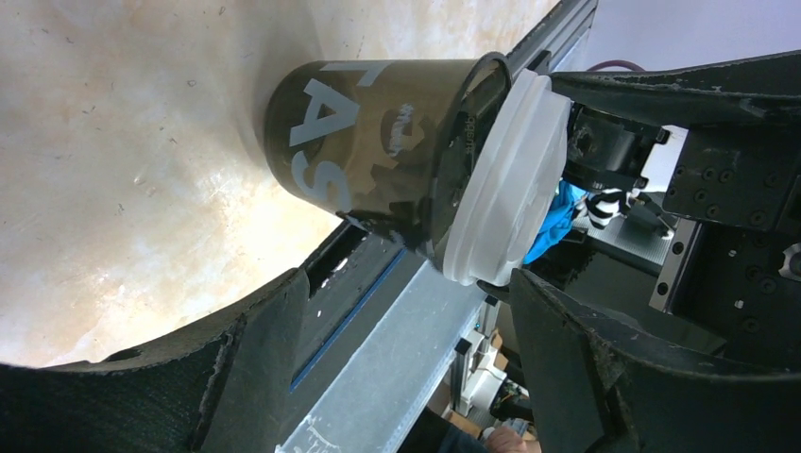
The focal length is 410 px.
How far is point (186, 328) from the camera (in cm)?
8.9
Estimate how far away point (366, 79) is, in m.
0.15
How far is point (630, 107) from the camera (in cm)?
16.1
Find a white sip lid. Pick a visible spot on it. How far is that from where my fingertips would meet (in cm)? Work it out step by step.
Where the fingertips would meet: pixel (407, 279), depth: about 14.9 cm
White sip lid: pixel (513, 183), depth: about 12.9 cm
Ahead = object depth - fingertip depth = 12.9 - 14.9 = -2.0 cm
Right of the fingertips: about 3.4 cm
Down from the fingertips: about -3.3 cm
Total distance = sqrt(ahead^2 + right^2 + down^2) = sqrt((-2.0)^2 + 3.4^2 + (-3.3)^2) = 5.1 cm
